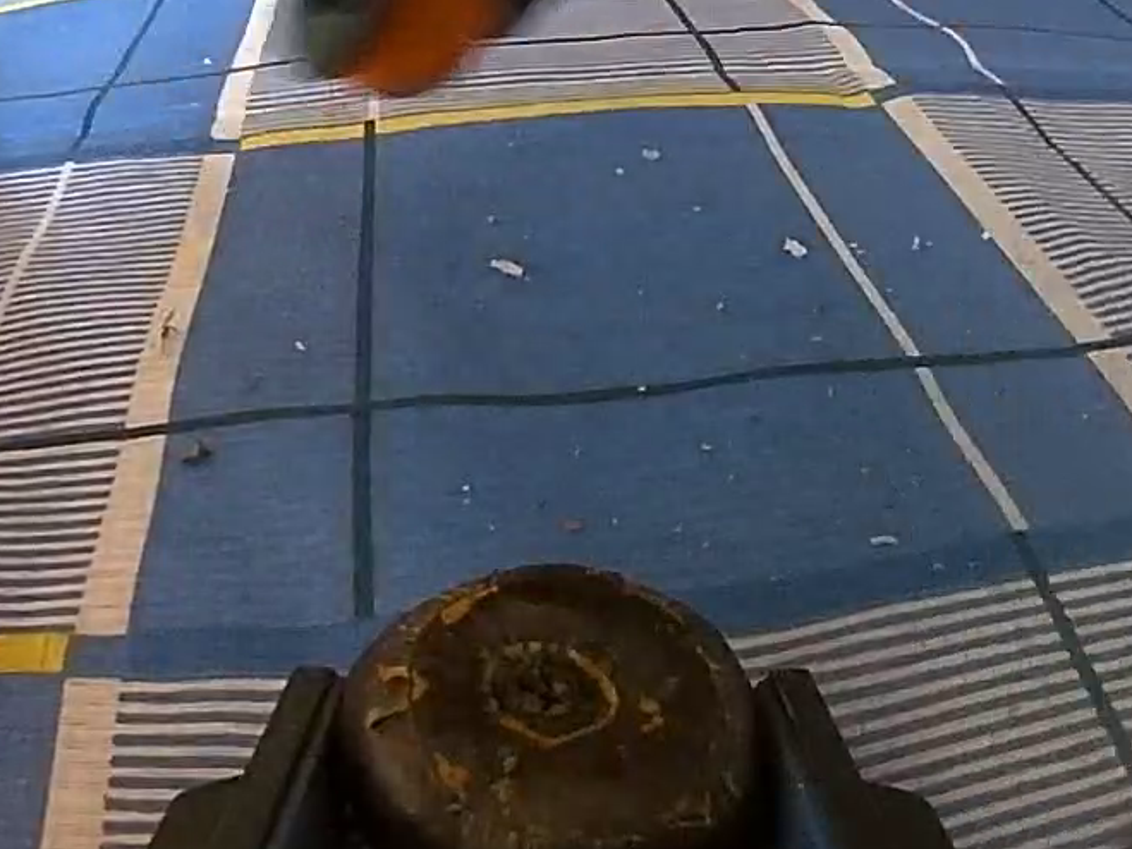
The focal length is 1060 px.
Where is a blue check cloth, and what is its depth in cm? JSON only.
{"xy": [988, 329], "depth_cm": 18.6}
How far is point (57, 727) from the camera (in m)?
0.123
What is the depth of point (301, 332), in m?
0.190
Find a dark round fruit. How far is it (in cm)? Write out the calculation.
Position in the image: (550, 731)
Opposite edges: (344, 756), (758, 756)
Apparent size = 758 - 344 = 414 px
Physical size: about 4.1 cm
Depth = focal length * physical size / apparent size = 1060 * 4.1 / 414 = 10.5 cm
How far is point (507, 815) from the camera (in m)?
0.094
